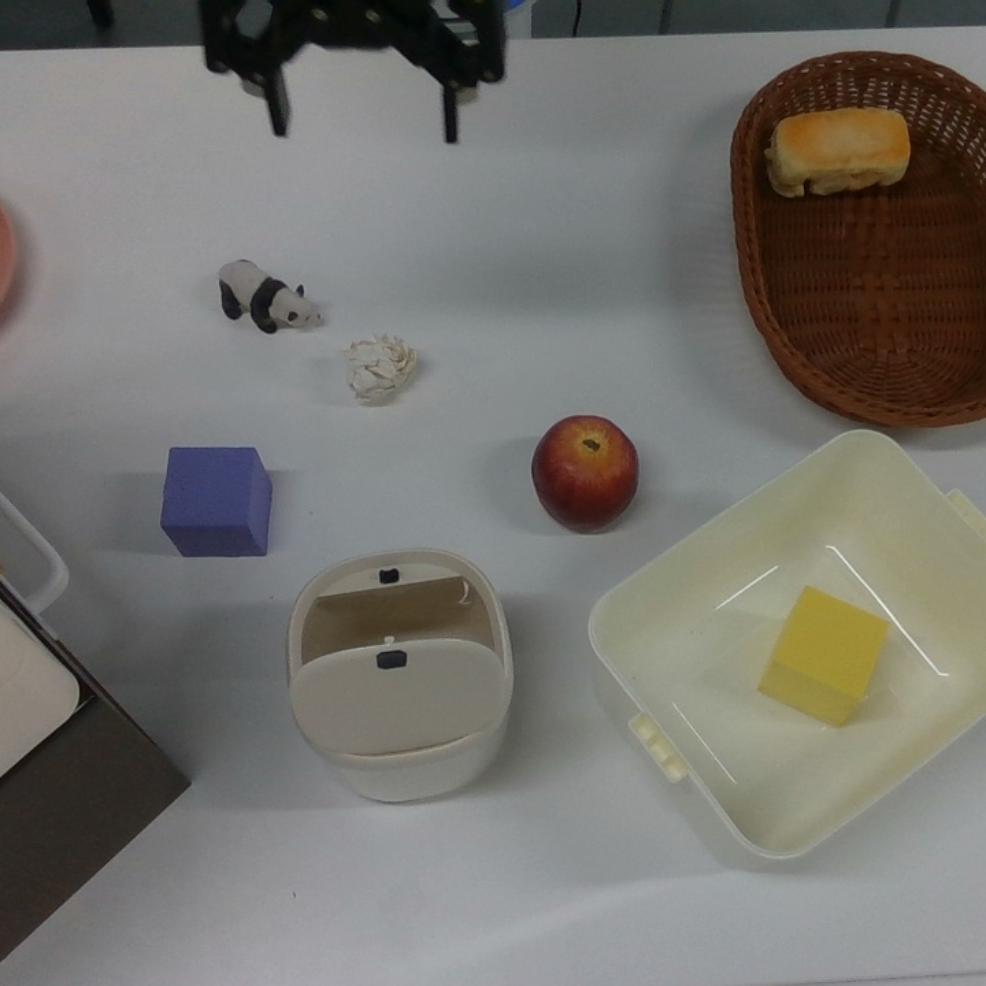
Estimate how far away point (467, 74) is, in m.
0.621
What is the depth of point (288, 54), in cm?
60.0
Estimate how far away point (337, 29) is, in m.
0.593
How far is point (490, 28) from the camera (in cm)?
58.8
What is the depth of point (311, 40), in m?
0.592
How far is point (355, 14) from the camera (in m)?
0.585
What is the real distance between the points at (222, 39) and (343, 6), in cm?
6.6
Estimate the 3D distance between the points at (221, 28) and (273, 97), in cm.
4.8
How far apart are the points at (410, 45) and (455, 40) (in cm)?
3.5
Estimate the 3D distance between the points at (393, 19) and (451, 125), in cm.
7.6
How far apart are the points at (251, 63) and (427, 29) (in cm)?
9.1
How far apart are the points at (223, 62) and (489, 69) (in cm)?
13.3
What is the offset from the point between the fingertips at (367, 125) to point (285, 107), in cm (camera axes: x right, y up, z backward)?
-4.3, 0.7, 1.0
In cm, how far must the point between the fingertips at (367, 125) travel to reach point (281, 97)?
4.8
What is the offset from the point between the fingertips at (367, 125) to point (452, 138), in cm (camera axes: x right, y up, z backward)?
4.7, -1.0, 0.9
